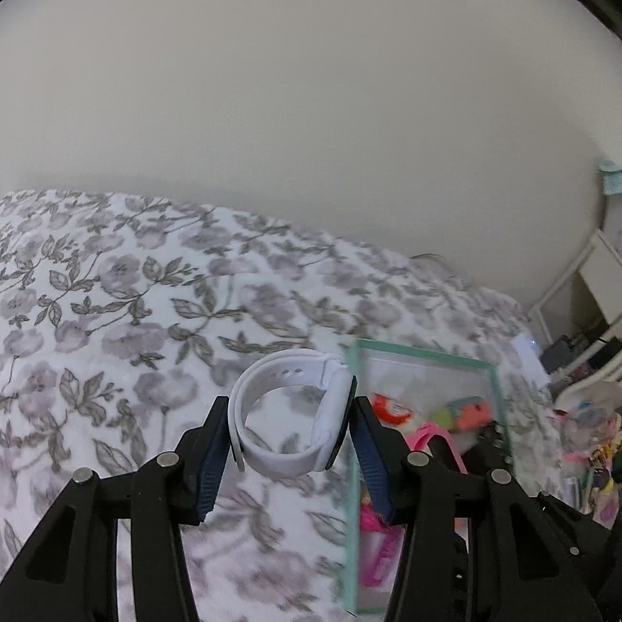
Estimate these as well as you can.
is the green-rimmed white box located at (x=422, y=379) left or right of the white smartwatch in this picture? right
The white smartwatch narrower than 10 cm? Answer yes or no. yes
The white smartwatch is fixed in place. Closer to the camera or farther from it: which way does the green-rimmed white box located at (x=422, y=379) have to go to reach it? closer
